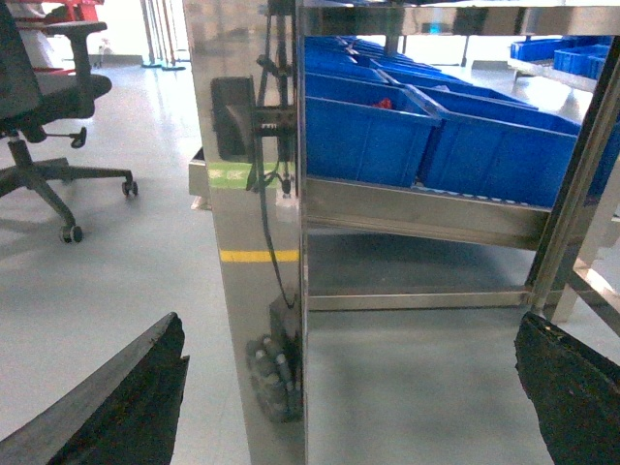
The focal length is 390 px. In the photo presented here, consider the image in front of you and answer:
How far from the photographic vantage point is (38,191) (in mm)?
1296

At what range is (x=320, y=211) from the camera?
85.2cm

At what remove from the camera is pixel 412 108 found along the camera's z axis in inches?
38.51

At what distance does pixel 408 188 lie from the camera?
0.852m

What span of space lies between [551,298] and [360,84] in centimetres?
71.8

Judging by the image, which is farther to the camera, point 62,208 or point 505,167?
point 62,208

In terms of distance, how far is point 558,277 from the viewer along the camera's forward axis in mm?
838

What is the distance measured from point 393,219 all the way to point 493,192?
25.6 centimetres

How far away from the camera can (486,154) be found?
2.805 feet

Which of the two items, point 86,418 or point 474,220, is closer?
point 86,418

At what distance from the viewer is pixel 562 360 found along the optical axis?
3.22 inches

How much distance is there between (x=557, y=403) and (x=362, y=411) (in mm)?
715

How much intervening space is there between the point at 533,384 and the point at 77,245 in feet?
4.603

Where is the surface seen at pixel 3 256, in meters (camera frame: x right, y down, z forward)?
(-0.952, 0.045, 1.175)

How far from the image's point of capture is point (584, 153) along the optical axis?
0.746 metres

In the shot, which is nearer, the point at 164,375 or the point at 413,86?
the point at 164,375

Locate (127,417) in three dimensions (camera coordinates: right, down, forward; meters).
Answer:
(-0.035, 0.033, 0.072)
